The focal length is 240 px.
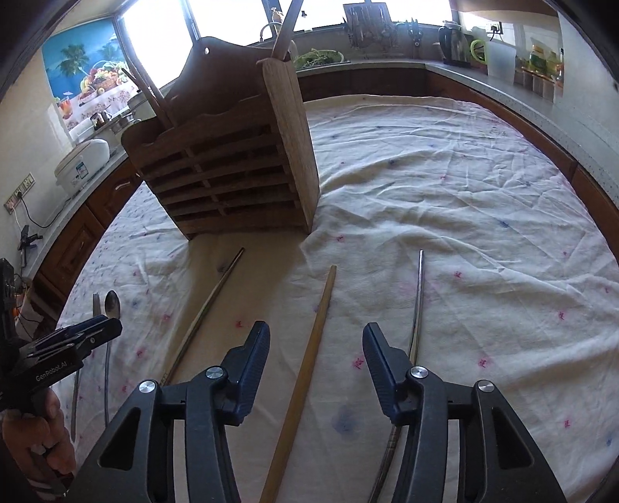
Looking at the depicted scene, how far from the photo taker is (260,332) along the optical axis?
99 mm

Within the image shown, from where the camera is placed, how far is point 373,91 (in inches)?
34.35

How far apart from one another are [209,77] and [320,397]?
253 mm

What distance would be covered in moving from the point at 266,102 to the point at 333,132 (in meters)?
0.244

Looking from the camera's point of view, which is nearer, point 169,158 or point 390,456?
point 390,456

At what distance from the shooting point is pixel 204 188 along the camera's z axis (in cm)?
17.2

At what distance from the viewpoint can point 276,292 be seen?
0.542ft

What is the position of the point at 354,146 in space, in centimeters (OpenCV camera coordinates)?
(5.1, -15.4, 27.8)

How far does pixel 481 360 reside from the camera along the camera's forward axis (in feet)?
0.341

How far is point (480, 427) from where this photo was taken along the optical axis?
1.63 inches

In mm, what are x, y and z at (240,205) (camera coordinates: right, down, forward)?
(-61, -49, 183)

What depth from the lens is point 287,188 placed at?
0.164 metres

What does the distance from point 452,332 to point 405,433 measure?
64 mm

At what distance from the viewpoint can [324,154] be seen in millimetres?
277

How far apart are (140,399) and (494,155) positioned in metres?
0.384

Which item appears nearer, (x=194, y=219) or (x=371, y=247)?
(x=371, y=247)

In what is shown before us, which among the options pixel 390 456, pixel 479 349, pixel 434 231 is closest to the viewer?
pixel 390 456

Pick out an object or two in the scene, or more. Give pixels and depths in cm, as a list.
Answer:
- wooden holder (228, 170): 15.6 cm
- wooden chopstick (310, 356): 13.2 cm
